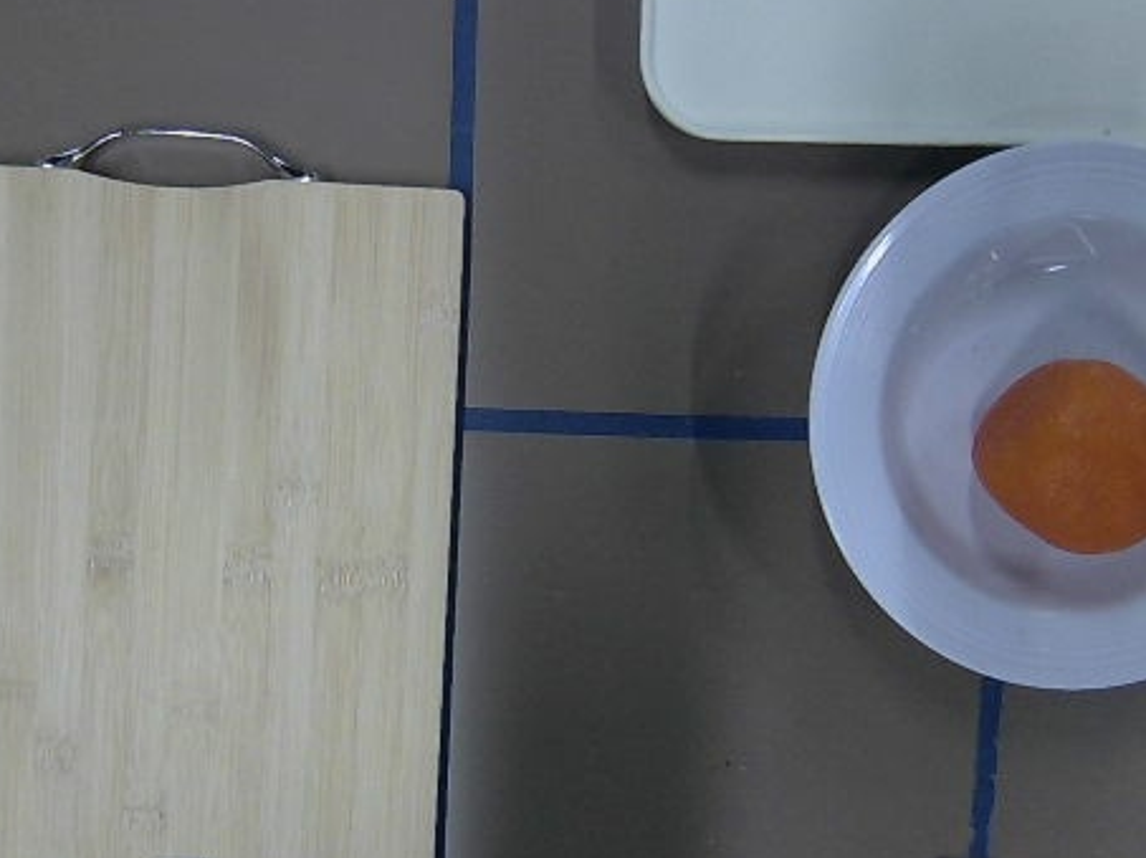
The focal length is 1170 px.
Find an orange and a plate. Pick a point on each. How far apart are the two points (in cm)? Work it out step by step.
Orange: at (1078, 446), depth ~ 44.2 cm
Plate: at (1061, 249), depth ~ 48.5 cm
Offset in the image plane ~ 8.4 cm
Depth offset = 48.5 - 44.2 = 4.3 cm
Straight-line distance = sqrt(offset in the image plane**2 + depth offset**2) = sqrt(8.4**2 + 4.3**2) = 9.4 cm
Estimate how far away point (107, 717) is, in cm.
49.2
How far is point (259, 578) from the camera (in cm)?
48.9
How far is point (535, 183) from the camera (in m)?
0.495
